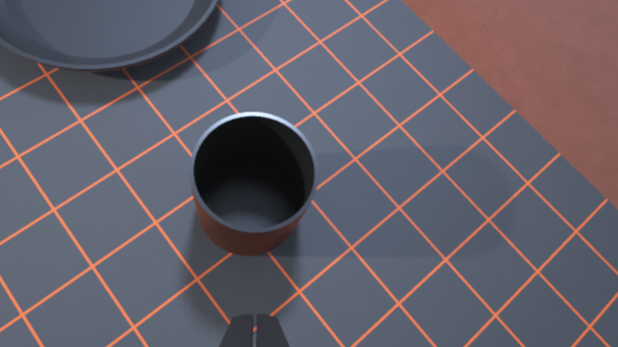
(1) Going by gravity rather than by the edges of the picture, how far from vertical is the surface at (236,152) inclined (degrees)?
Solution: 2 deg
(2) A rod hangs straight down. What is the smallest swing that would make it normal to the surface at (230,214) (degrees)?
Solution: 0 deg
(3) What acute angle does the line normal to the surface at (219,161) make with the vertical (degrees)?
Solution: 88 deg
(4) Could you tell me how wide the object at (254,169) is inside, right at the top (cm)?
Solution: 5 centimeters
